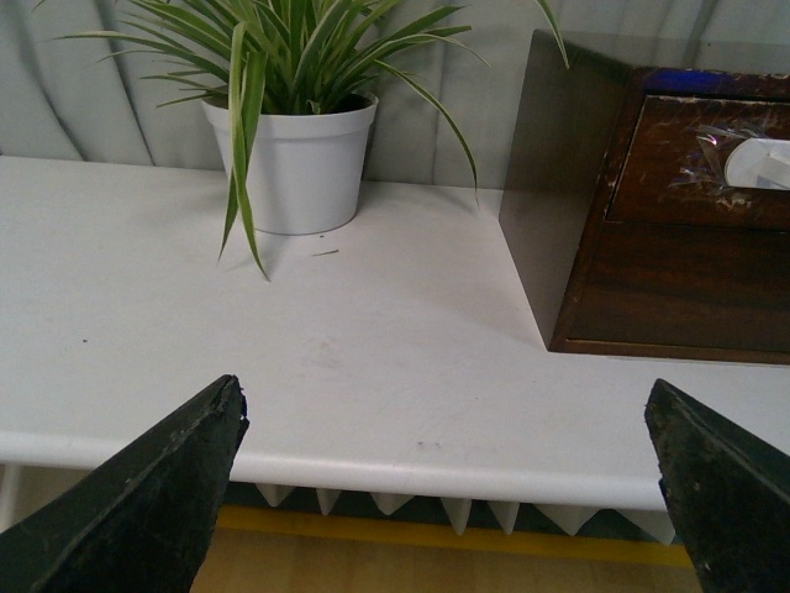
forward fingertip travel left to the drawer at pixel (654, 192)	23.7 centimetres
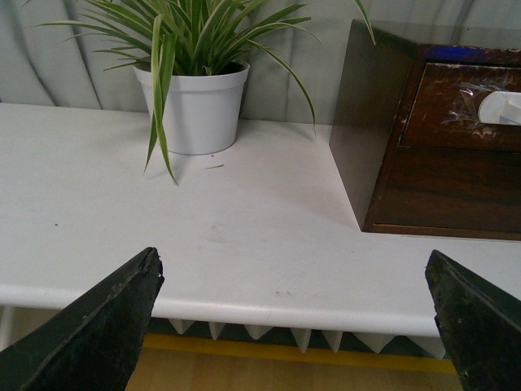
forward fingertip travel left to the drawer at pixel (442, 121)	23.6 centimetres
